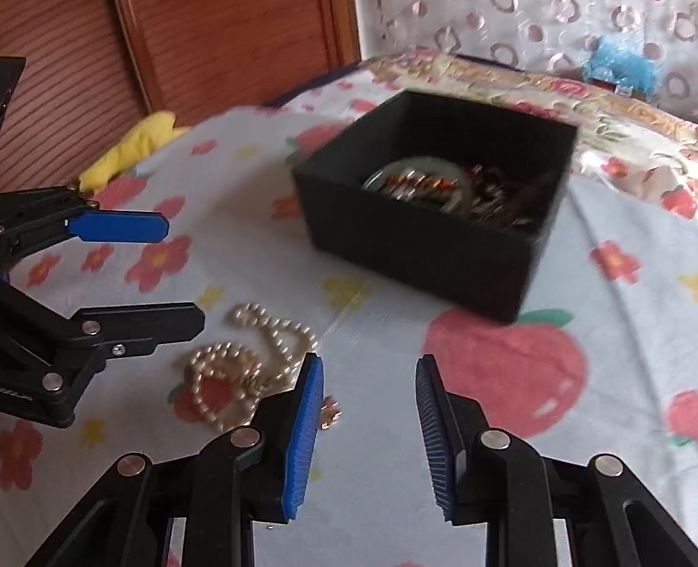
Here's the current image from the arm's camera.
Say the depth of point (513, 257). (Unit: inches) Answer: 5.6 inches, roughly.
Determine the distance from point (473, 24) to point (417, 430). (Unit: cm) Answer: Just about 211.9 centimeters.
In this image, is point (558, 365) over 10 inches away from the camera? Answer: Nope.
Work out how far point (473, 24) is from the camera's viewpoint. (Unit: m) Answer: 1.591 meters.
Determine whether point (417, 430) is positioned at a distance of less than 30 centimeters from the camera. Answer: Yep.
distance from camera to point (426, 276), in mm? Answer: The depth is 185 millimeters.
